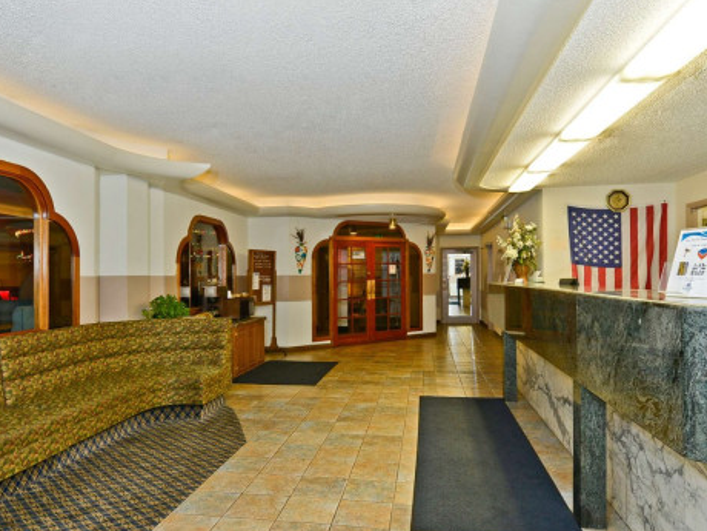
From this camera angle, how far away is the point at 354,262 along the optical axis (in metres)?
10.5

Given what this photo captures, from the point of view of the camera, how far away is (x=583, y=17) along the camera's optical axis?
8.01 ft

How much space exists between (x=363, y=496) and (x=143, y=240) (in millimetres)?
4052

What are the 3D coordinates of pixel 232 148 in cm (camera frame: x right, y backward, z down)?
(-137, -548, -130)

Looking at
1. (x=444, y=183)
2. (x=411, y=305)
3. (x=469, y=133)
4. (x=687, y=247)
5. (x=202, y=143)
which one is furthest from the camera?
(x=411, y=305)

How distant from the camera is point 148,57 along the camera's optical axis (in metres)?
3.24

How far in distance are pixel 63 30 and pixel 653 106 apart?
13.5ft

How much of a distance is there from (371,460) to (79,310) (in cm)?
336

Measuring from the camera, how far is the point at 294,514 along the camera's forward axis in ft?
9.95

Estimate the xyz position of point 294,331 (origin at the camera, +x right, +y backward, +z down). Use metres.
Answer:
(-1.24, -9.96, 1.38)

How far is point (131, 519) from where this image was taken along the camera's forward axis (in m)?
2.93

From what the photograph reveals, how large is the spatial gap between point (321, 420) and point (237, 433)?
2.96 ft

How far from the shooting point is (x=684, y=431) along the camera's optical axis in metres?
1.78

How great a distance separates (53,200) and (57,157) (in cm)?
44

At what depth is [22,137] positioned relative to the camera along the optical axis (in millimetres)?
4103

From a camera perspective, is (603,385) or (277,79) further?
(277,79)

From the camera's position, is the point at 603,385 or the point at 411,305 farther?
the point at 411,305

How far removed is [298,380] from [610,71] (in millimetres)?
5412

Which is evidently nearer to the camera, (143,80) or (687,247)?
(687,247)

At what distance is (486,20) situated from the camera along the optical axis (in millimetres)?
2824

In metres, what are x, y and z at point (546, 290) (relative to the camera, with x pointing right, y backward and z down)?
(1.58, -4.06, 0.21)

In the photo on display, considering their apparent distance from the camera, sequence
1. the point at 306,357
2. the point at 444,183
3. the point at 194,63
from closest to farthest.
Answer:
the point at 194,63 → the point at 444,183 → the point at 306,357

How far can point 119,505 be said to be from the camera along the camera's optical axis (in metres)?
3.10
